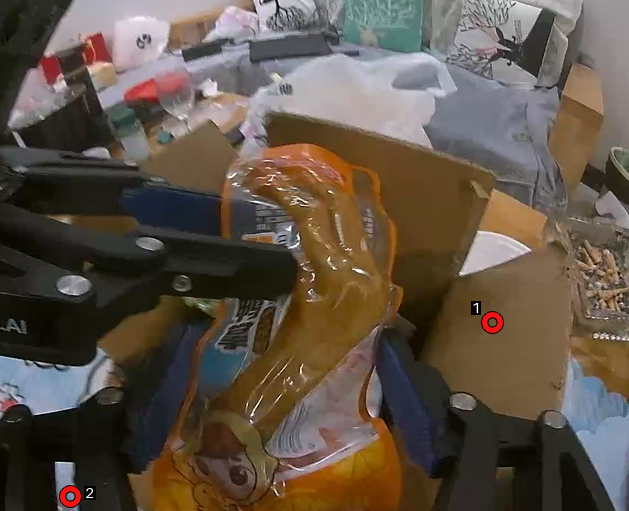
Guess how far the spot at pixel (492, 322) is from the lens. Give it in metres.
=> 0.136
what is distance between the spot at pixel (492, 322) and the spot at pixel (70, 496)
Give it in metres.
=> 0.330
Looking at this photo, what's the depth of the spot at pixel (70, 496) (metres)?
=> 0.172
